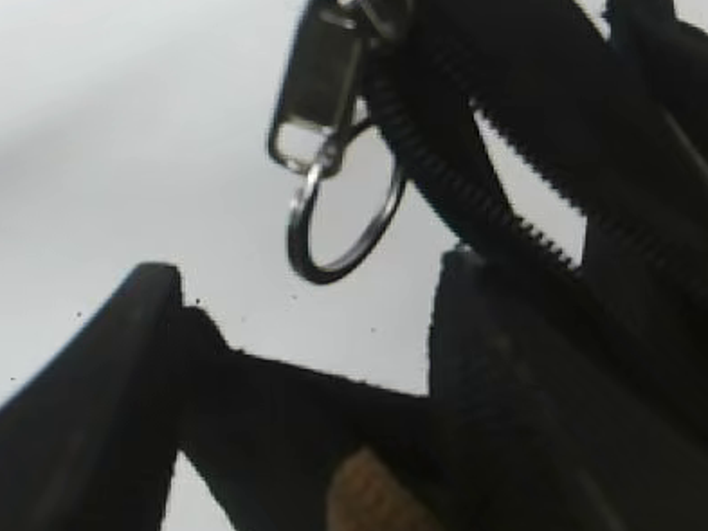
**how far is the bag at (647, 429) off the gripper centerline, left or right?**
2.9 cm right, roughly.

**what is distance of the bag to the camera**
Looks like 7.9 cm.

